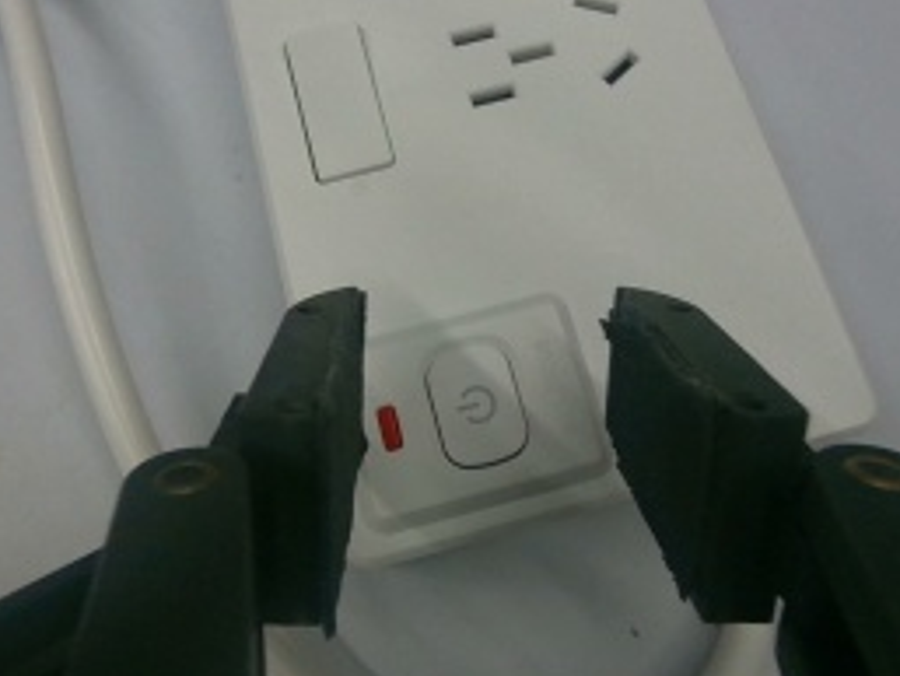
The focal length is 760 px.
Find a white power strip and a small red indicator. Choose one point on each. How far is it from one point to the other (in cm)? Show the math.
White power strip: at (513, 155), depth: about 12.9 cm
Small red indicator: at (390, 425), depth: about 11.4 cm
Difference in the image plane: about 4.8 cm
Depth difference = 12.9 - 11.4 = 1.5 cm
Straight-line distance = sqrt(difference in the image plane^2 + depth difference^2) = sqrt(4.8^2 + 1.5^2) = 5.0 cm
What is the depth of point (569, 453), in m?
0.112
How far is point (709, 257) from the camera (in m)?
0.123
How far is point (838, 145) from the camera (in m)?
0.154
